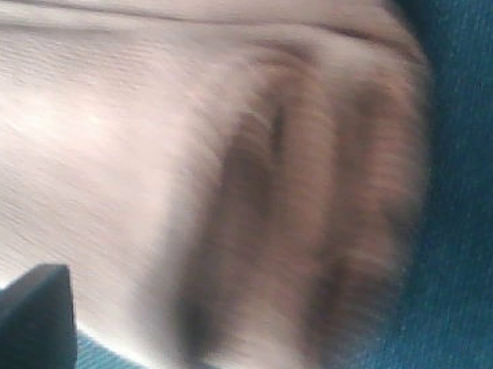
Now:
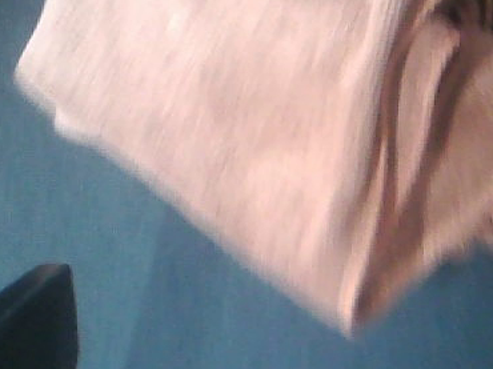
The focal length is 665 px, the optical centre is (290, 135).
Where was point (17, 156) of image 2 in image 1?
out of view
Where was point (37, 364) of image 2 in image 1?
on the gripper
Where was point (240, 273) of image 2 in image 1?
out of view
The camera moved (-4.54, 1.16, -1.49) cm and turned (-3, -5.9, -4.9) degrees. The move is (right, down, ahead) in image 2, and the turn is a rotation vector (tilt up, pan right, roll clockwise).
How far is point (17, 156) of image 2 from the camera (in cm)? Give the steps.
Match in image 1: out of view, so can't triangulate
Depth by eye ≈ 30.1 cm
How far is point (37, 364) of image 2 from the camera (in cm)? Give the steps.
Match in image 1: it moves with the camera, so can't triangulate
Depth by eye ≈ 10.3 cm
